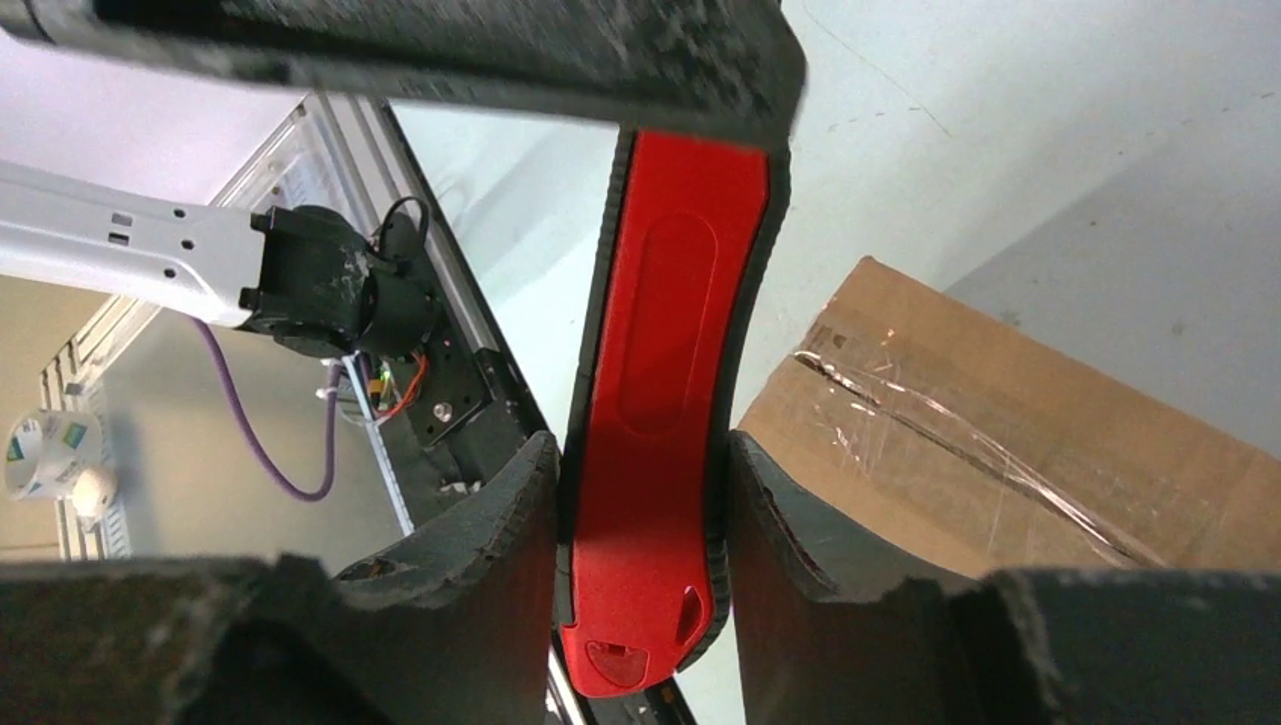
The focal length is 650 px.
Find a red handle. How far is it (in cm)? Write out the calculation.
Position in the image: (695, 200)
Opposite edges: (586, 409), (709, 426)
Apparent size = √((709 - 586)² + (426 - 409)²) = 124 px
Physical size ≈ 2.4 cm
Distance from the camera = focal length × physical size / apparent size = 650 × 2.4 / 124 = 12.6 cm
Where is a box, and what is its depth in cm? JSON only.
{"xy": [1006, 461], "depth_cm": 21.8}
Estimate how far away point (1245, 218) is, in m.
0.30
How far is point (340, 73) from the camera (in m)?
0.07
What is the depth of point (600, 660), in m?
0.14
